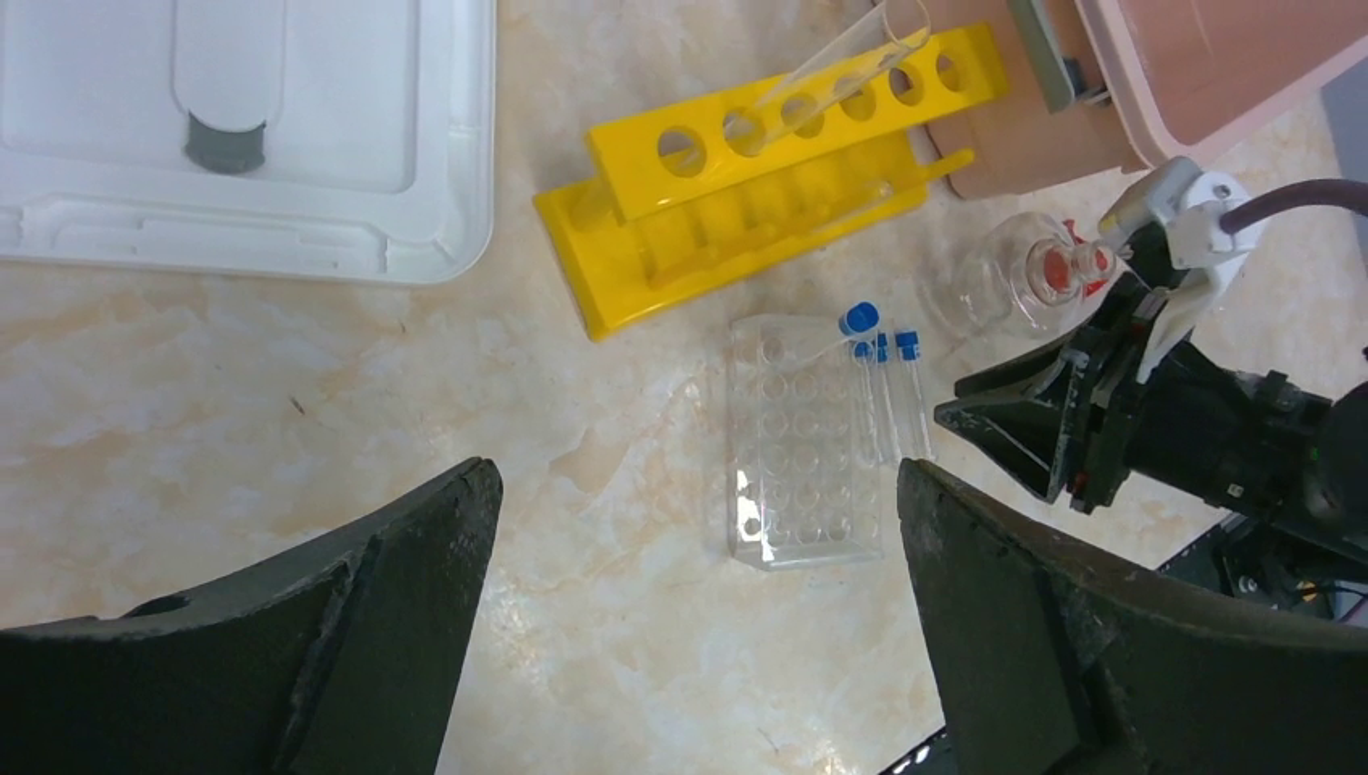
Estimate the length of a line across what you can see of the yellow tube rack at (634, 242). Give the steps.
Physical size ≈ 24.5 cm
Opposite edges: (557, 250), (999, 64)
Size in pixels = √((999 − 557)² + (250 − 64)²) = 480 px
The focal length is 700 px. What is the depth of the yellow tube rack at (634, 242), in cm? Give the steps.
Distance = focal length × physical size ÷ size in pixels = 700 × 24.5 ÷ 480 = 35.7 cm
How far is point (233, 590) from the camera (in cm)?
8.0
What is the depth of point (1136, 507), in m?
0.520
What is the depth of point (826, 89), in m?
0.305
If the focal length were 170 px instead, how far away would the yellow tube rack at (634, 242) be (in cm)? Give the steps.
Distance = focal length × physical size ÷ size in pixels = 170 × 24.5 ÷ 480 = 8.7 cm
